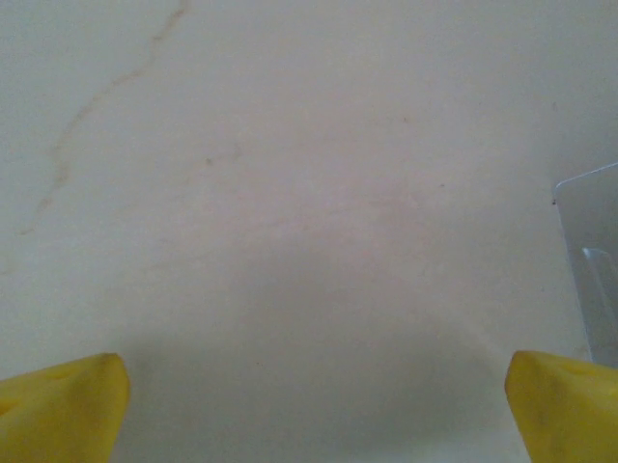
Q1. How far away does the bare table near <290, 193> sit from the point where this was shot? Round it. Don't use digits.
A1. Twelve centimetres.

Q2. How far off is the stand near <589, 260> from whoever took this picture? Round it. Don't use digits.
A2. Twelve centimetres.

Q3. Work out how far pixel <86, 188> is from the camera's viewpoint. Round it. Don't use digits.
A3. Eleven centimetres.

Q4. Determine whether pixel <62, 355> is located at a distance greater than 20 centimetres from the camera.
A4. Nope.

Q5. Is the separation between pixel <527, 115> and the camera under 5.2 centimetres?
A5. Nope.

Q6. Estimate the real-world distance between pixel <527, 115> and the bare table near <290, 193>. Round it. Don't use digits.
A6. Eight centimetres.

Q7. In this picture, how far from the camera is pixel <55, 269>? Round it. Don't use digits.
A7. Eleven centimetres.

